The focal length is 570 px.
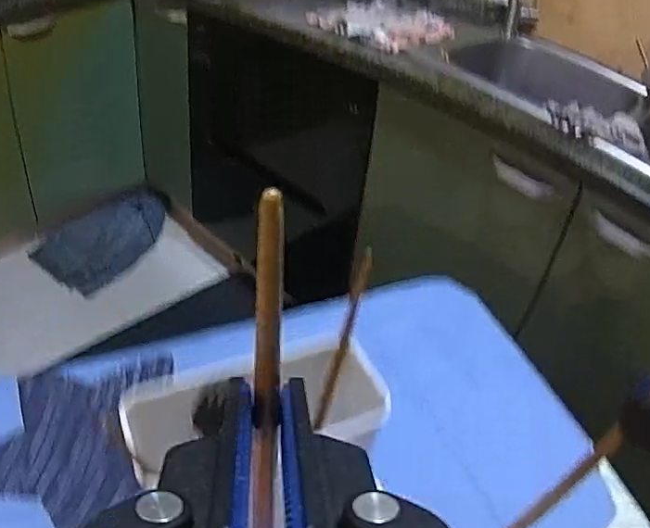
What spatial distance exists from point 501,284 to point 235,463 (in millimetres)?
939

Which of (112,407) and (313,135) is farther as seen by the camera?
(313,135)

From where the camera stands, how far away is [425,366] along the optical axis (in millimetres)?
545

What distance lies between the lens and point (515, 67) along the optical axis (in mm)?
1021

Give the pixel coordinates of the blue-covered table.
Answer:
(492,391)

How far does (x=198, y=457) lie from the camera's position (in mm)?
93

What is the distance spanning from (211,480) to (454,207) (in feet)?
3.061

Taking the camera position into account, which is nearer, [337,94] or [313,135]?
[337,94]

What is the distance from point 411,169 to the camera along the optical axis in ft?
3.316

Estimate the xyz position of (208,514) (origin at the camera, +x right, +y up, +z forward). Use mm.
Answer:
(-17, -38, 79)

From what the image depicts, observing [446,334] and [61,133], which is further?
[61,133]

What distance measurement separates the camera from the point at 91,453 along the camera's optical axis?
42.8 cm

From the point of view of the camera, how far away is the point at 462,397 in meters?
0.519

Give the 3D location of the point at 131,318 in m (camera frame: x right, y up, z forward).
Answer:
(-0.531, -0.151, 1.502)

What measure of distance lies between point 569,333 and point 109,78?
1.384m

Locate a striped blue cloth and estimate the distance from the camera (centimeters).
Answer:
(66, 437), 43.4 centimeters

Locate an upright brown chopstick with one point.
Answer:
(267,287)

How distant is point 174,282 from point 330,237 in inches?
23.08

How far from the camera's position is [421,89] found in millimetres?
907

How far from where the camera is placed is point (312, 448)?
0.309ft
